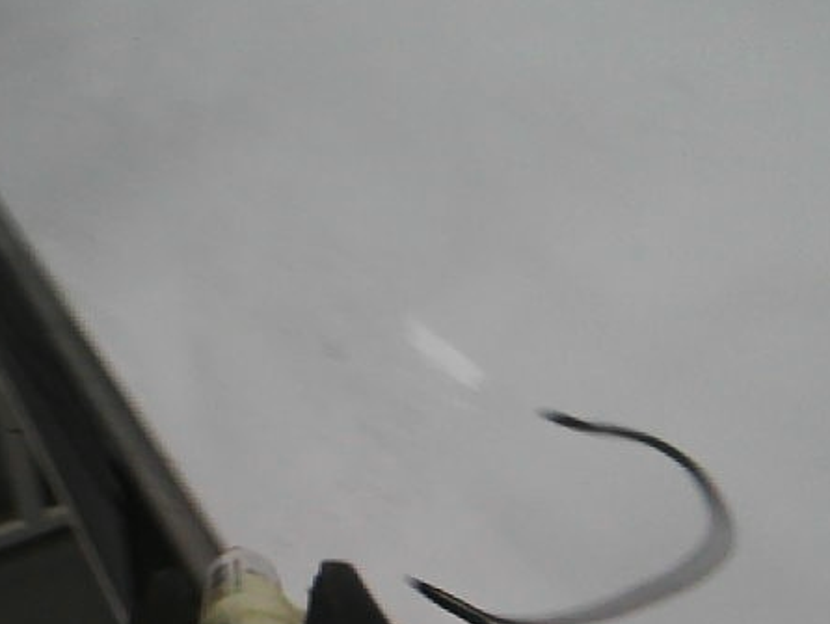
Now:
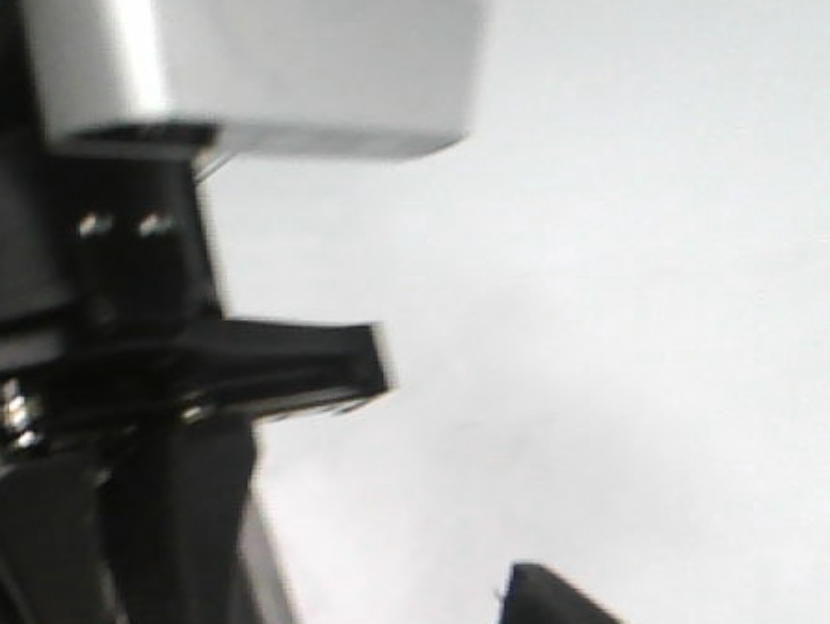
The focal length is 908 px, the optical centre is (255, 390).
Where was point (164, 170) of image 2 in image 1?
moved
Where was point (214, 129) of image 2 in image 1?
moved
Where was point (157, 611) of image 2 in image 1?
moved
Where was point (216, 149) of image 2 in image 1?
moved
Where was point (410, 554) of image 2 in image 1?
[178, 270]
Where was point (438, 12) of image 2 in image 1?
out of view
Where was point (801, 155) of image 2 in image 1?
out of view
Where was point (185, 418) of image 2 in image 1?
out of view
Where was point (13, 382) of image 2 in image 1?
moved
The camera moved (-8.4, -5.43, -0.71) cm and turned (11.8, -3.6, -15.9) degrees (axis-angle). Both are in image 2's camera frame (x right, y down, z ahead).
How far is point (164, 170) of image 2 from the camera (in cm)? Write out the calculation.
Same point in image 1: it moved, so can't triangulate
Depth by eye ≈ 16.8 cm
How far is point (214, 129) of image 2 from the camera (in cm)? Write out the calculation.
Same point in image 1: it moved, so can't triangulate
Depth by eye ≈ 12.2 cm
